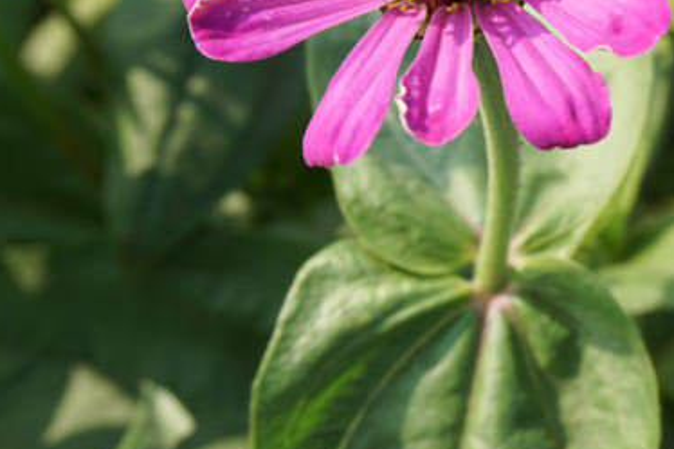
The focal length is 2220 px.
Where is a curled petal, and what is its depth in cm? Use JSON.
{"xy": [278, 13], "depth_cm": 23.5}
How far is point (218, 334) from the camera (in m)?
0.327
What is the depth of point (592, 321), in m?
0.251
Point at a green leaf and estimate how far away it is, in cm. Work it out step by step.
Position in the image: (458, 166)
Opposite edges: (343, 206), (660, 119)
Size in pixels = sqrt((660 - 343)^2 + (206 - 119)^2) = 329 px
True size ≈ 3.9 cm
Depth = focal length * true size / size in pixels = 2220 * 3.9 / 329 = 26.3 cm
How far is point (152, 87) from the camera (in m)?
0.318
